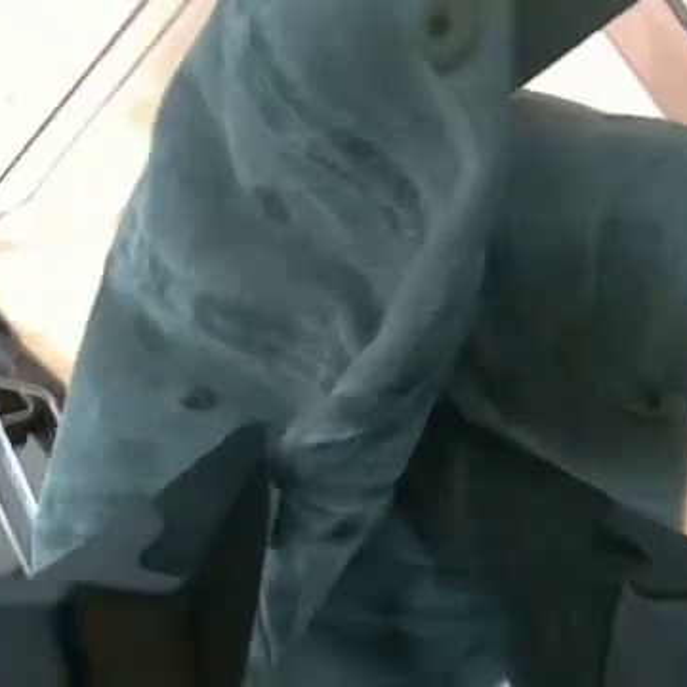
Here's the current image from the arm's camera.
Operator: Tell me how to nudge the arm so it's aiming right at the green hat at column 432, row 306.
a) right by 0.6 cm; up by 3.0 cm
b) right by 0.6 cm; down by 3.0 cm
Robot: a
